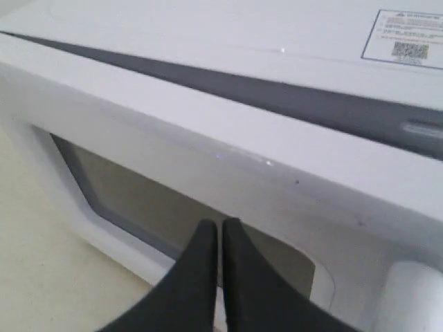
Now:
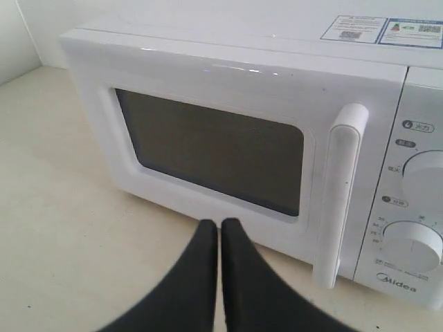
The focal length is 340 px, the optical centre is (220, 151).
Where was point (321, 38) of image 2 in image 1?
[363, 57]
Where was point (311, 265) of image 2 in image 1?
out of view
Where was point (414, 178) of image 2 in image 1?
out of view
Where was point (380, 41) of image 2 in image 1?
out of view
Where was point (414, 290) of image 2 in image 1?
out of view
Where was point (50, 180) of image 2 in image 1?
out of view
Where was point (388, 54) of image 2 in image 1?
out of view
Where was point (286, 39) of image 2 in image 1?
[303, 59]
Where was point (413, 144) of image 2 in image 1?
out of view
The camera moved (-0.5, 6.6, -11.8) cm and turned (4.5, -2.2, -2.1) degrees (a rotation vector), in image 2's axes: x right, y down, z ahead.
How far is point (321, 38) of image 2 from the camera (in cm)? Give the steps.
Same point in image 1: (363, 57)
Lens distortion: small
Without the rotation = (363, 57) rotated by (-4.5, 2.2, 2.1) degrees = (379, 89)
Parallax in x = 379 - 321 = 58 px
Pixels from centre = 379 - 220 = 159 px
Depth = (focal length * move right - pixels from centre * move ahead) / parallax = (340 * (-0.5) - 159 * (-11.8)) / 58 = (-170 - (-1876.2)) / 58 = 1706.2 / 58 = 29.4 cm
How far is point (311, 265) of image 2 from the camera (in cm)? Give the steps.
Same point in image 1: out of view, so can't triangulate
Depth by eye ~ 40.3 cm
